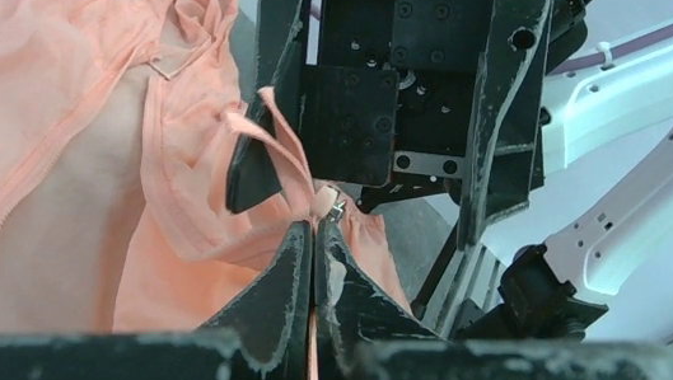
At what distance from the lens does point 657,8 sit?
0.704 m

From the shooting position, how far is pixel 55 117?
410 mm

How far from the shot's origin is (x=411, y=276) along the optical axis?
63.9 cm

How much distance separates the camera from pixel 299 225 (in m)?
0.140

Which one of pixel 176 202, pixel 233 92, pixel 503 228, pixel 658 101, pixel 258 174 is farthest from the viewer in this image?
pixel 503 228

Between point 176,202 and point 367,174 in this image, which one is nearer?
point 367,174

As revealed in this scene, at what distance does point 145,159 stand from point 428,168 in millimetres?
282

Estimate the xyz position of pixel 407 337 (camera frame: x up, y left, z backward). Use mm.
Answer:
(-20, -9, -74)

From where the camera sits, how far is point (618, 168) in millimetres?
786

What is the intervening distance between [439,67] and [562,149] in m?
0.158

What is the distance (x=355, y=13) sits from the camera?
9.44 inches

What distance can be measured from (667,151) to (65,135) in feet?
1.556

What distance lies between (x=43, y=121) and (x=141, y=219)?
0.109 m

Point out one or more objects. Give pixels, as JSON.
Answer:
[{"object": "metal zipper slider", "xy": [332, 203]}]

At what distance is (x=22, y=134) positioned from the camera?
1.237ft

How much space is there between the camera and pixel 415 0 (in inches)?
8.69

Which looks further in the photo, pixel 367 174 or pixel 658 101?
pixel 658 101

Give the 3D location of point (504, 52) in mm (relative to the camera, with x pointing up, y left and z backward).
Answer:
(47, -57, -187)
